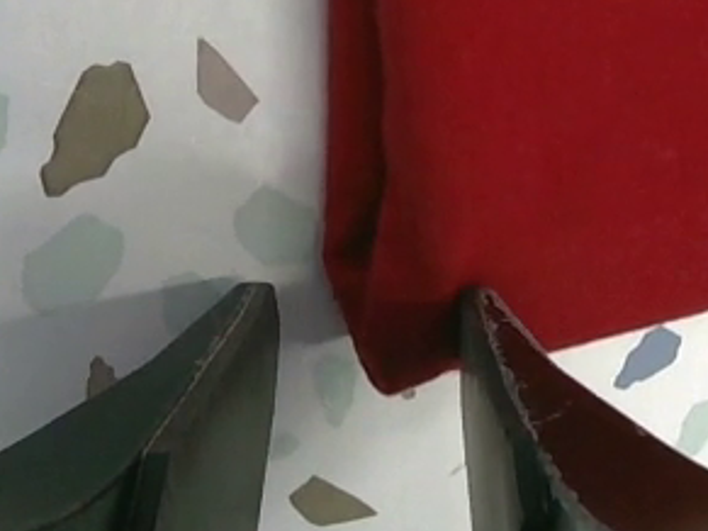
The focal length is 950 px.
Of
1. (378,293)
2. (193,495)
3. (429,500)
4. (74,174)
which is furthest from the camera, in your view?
(429,500)

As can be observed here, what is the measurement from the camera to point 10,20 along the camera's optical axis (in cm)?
12.6

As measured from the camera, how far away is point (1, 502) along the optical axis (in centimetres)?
7.5

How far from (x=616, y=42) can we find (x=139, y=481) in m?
0.116

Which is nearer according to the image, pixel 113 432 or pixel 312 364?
pixel 113 432

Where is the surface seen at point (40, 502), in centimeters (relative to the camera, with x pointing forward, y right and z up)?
(7.5, -2.3, -1.7)

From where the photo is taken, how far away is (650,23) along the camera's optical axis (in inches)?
6.41

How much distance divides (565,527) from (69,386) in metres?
0.096

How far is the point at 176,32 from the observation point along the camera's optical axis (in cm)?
13.7

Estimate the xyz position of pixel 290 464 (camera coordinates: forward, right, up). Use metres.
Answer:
(0.167, -0.010, -0.033)

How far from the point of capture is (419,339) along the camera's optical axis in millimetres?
163

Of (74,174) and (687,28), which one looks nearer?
(74,174)

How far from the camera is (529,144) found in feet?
0.519

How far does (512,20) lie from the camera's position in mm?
150

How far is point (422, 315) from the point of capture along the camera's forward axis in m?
0.160

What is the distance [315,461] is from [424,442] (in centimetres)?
2.3

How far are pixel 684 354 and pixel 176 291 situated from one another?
0.120 meters

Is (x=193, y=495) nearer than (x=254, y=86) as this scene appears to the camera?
Yes

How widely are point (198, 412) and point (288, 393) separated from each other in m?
0.067

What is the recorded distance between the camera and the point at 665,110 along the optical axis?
0.170m

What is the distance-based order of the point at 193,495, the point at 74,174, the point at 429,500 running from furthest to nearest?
1. the point at 429,500
2. the point at 74,174
3. the point at 193,495

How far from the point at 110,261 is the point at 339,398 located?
4.8cm

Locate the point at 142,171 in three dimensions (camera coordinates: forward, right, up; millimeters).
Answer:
(140, -31, 14)
